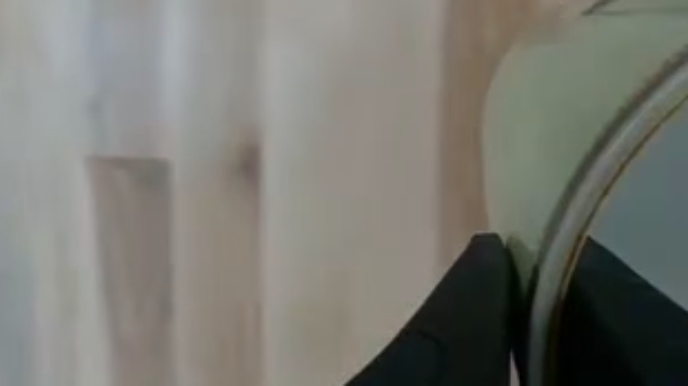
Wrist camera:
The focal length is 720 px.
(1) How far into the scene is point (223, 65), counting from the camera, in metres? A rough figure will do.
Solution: 0.36 metres
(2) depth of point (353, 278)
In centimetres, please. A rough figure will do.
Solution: 38 centimetres
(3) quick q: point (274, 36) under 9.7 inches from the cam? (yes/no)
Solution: No
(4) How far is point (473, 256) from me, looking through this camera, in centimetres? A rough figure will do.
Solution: 10 centimetres
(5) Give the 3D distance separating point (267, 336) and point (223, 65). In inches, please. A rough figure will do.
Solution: 5 inches
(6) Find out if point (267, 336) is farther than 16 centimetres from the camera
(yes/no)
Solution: Yes
